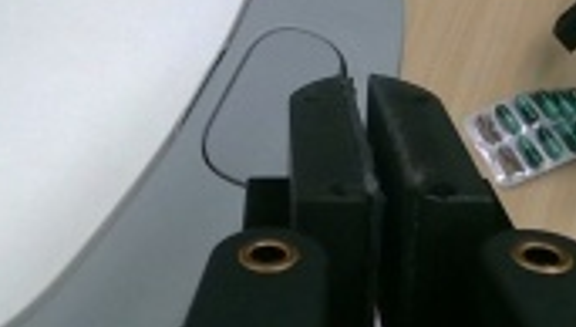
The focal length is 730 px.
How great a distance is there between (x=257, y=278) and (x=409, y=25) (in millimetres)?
469

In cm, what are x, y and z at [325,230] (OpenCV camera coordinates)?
(0.4, 0.7, 8.0)

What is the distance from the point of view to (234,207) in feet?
0.44

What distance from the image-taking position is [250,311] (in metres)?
0.06

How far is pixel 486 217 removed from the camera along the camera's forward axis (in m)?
0.08

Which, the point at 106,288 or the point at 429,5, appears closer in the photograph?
the point at 106,288

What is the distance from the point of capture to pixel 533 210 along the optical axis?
0.42 meters

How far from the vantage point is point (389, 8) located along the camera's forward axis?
166 millimetres

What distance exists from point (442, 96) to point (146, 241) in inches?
14.60

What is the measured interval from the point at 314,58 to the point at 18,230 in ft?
0.22

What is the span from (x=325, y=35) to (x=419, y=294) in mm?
89

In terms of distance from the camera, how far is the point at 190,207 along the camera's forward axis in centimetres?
13.4

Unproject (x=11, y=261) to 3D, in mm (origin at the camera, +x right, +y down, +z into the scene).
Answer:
(-47, 16, 127)

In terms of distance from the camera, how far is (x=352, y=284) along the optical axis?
0.268ft

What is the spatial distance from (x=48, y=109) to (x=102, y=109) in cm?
1.1

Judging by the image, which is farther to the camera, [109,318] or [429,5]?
[429,5]

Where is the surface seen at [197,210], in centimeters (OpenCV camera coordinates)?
(-1.6, 0.8, 13.4)

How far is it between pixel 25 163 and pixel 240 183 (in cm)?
4.1

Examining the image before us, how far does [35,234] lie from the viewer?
12.9cm

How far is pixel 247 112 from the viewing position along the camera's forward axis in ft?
0.48
